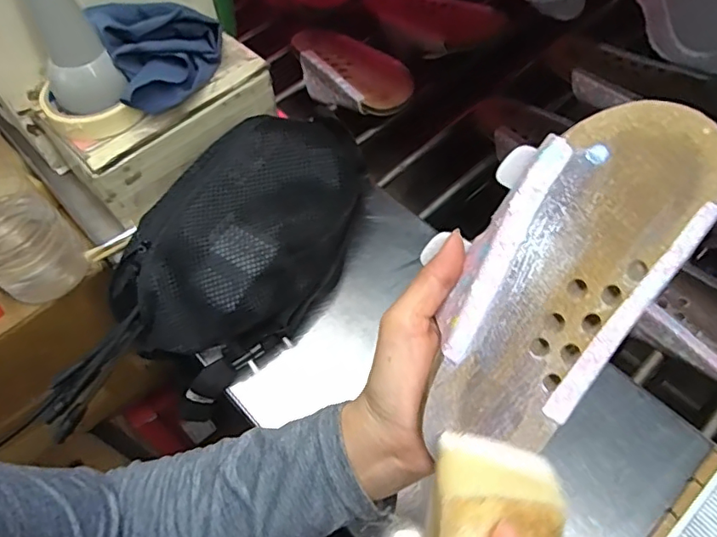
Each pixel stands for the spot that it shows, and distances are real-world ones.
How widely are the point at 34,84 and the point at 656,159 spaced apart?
503mm

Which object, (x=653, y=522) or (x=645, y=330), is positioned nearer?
(x=653, y=522)

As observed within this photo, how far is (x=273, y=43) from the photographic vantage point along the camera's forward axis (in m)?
0.775

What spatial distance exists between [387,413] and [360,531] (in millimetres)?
162

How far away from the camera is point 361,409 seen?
0.277m

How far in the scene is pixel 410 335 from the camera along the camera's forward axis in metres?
0.268

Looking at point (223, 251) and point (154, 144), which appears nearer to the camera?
point (223, 251)

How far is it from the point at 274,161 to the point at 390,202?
15.0 cm

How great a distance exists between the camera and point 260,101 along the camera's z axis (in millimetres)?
540

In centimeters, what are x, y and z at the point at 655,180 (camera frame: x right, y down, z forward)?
(14.0, -4.2, 25.9)

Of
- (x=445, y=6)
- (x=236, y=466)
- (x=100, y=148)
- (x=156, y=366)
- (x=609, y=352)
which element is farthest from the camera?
(x=156, y=366)

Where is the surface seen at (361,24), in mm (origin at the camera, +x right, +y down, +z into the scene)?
(5, -324, 730)

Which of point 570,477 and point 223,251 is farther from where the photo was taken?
point 223,251

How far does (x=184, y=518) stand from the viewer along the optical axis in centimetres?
31.1

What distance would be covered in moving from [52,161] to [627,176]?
543 millimetres

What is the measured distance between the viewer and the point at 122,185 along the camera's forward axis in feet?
1.603

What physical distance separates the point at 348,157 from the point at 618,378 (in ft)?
0.997

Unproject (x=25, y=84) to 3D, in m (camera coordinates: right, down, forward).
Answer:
(-0.298, -0.165, 0.495)

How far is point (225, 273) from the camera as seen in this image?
437mm

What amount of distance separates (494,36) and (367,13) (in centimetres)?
17.0

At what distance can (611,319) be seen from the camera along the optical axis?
0.258 m

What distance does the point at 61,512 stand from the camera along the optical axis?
275mm

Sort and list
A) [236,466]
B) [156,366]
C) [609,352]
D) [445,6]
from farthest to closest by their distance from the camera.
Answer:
[156,366], [445,6], [236,466], [609,352]
